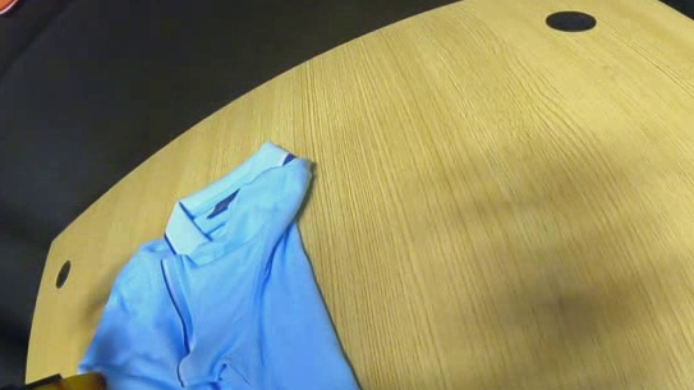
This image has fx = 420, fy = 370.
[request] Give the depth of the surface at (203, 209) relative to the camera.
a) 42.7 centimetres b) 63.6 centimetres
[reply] a)
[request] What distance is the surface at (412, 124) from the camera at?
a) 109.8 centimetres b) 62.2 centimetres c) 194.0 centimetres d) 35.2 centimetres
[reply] d)
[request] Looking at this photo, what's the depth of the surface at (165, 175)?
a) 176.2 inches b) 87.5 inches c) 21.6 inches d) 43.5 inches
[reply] c)
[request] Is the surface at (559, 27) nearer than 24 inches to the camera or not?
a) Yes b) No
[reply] a)
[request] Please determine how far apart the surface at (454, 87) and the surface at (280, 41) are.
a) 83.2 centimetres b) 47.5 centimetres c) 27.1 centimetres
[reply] c)
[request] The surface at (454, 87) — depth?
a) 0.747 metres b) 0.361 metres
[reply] b)
